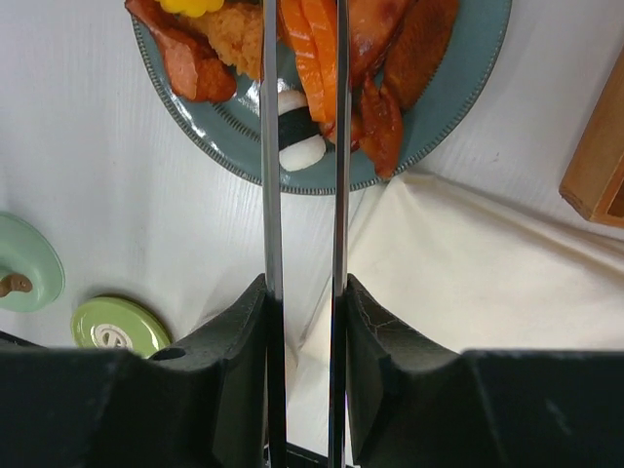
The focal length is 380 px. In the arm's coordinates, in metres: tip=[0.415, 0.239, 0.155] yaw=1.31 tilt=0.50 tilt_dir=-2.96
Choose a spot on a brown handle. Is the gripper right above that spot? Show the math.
Brown handle: pixel (14, 282)
Spot straight below the gripper: (348, 186)
Gap right in the picture ≈ -0.318 m
Gap up in the picture ≈ -0.119 m
Picture right, in the arm's axes = (cos(yaw), sin(yaw)) = (cos(1.31), sin(1.31)) = (0.258, 0.966)
Picture up, in the arm's axes = (-sin(yaw), cos(yaw)) = (-0.966, 0.258)
Move = gap right × picture right + gap up × picture up = -0.318 × (0.258, 0.966) + (-0.119) × (-0.966, 0.258) = (0.033, -0.338) m
Goal = tip + move = (0.415, 0.239) + (0.033, -0.338) = (0.448, -0.099) m
Length of the move = √(0.033² + (-0.338)²) = 0.340 m
Lined up (within 0.02 m)? 0.340 ≥ 0.02, so no
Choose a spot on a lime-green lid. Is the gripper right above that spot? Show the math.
Lime-green lid: pixel (107, 322)
Spot straight below the gripper: (348, 186)
Gap right in the picture ≈ -0.241 m
Gap up in the picture ≈ -0.167 m
Picture right, in the arm's axes = (cos(yaw), sin(yaw)) = (cos(1.31), sin(1.31)) = (0.258, 0.966)
Picture up, in the arm's axes = (-sin(yaw), cos(yaw)) = (-0.966, 0.258)
Move = gap right × picture right + gap up × picture up = -0.241 × (0.258, 0.966) + (-0.167) × (-0.966, 0.258) = (0.099, -0.276) m
Goal = tip + move = (0.415, 0.239) + (0.099, -0.276) = (0.514, -0.037) m
Length of the move = √(0.099² + (-0.276)²) = 0.293 m
Lined up (within 0.02 m)? 0.293 ≥ 0.02, so no
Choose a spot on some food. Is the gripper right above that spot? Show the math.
Food: pixel (423, 39)
Spot straight below the gripper: (348, 186)
Gap right in the picture ≈ 0.039 m
Gap up in the picture ≈ 0.088 m
Picture right, in the arm's axes = (cos(yaw), sin(yaw)) = (cos(1.31), sin(1.31)) = (0.258, 0.966)
Picture up, in the arm's axes = (-sin(yaw), cos(yaw)) = (-0.966, 0.258)
Move = gap right × picture right + gap up × picture up = 0.039 × (0.258, 0.966) + 0.088 × (-0.966, 0.258) = (-0.075, 0.060) m
Goal = tip + move = (0.415, 0.239) + (-0.075, 0.060) = (0.340, 0.299) m
Length of the move = √((-0.075)² + 0.060²) = 0.096 m
Lined up (within 0.02 m)? 0.096 ≥ 0.02, so no
